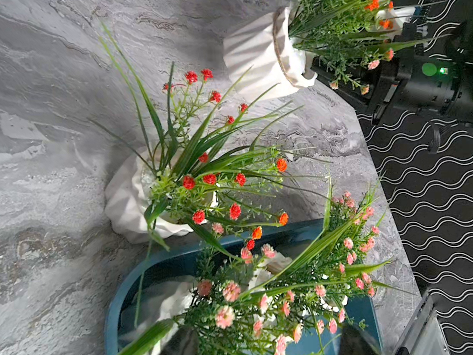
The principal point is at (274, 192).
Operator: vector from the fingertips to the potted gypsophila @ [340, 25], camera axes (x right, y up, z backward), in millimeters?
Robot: 71, 201, -199
